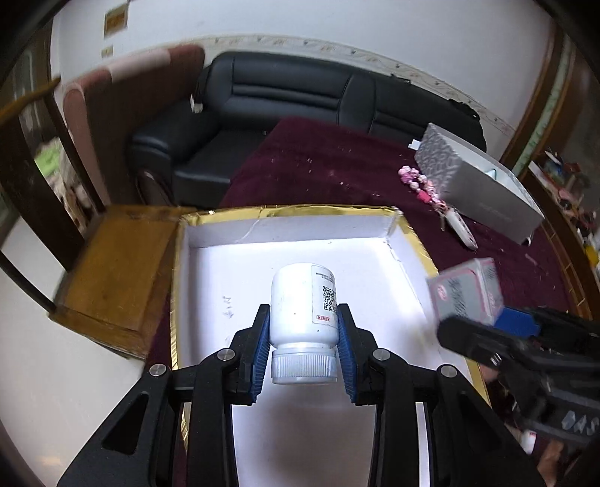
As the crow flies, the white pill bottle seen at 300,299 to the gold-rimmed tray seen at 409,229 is 18.4 cm.
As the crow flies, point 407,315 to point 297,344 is 16.3 cm.
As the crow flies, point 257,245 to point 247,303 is 6.3 cm.
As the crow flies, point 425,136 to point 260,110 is 95.8 cm.
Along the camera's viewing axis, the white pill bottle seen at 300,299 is 9.9 cm out.
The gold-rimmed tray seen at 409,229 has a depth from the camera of 23.2 cm.
